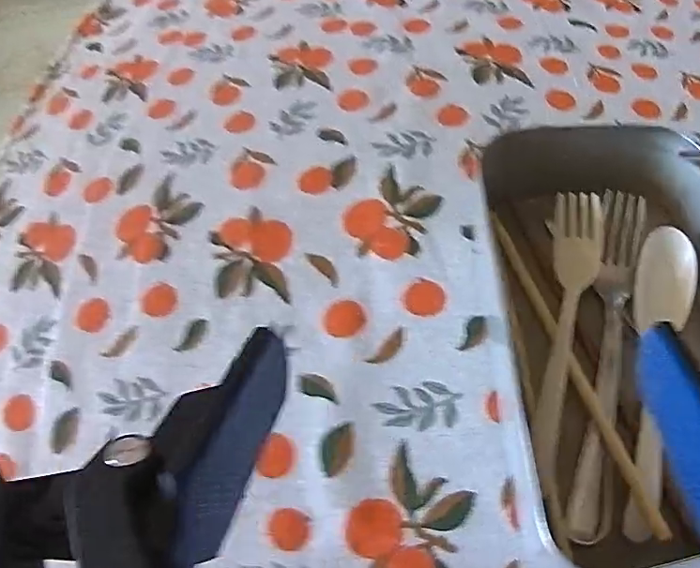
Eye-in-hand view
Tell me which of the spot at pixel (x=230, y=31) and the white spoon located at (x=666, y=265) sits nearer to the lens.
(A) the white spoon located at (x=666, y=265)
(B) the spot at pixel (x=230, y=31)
(A) the white spoon located at (x=666, y=265)
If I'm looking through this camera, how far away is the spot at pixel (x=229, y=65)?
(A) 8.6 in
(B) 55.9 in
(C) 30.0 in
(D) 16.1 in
(D) 16.1 in
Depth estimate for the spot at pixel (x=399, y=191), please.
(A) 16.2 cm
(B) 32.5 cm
(B) 32.5 cm
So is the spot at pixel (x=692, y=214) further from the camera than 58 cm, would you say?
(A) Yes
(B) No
(B) No
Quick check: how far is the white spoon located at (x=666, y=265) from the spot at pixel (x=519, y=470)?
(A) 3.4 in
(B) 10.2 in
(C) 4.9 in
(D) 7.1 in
(C) 4.9 in
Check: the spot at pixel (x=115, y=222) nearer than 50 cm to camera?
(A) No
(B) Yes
(B) Yes
